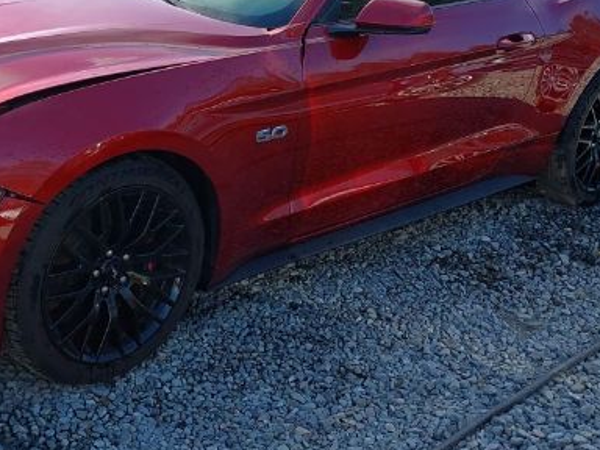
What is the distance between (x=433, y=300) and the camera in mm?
4099

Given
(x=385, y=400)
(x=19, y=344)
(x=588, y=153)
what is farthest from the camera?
(x=588, y=153)

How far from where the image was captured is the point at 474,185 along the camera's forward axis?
14.9 ft

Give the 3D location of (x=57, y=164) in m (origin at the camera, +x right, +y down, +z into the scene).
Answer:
(-0.68, -0.17, 2.68)

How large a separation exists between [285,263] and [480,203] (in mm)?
1835

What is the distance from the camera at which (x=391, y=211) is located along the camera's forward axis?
13.5 ft

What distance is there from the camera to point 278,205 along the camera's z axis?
11.5 ft

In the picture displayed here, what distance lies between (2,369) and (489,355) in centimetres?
177

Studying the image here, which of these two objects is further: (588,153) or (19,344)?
(588,153)

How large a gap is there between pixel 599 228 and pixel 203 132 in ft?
8.67

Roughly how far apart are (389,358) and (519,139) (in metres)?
1.48

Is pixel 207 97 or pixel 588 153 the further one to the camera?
pixel 588 153

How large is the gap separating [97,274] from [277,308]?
1.01 metres

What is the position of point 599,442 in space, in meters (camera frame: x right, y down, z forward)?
(0.95, 0.69, 3.39)

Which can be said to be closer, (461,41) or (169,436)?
(169,436)

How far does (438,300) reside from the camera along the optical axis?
4106 millimetres

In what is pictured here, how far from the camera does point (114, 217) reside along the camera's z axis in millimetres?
2959

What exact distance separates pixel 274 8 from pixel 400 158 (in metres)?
0.86

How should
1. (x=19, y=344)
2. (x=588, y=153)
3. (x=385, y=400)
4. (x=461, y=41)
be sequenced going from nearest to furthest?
(x=19, y=344) < (x=385, y=400) < (x=461, y=41) < (x=588, y=153)

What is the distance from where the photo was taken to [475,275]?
4.38 meters

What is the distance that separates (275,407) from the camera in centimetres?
326

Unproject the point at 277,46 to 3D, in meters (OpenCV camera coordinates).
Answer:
(-0.08, -0.62, 3.36)

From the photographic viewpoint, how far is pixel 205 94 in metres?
3.08
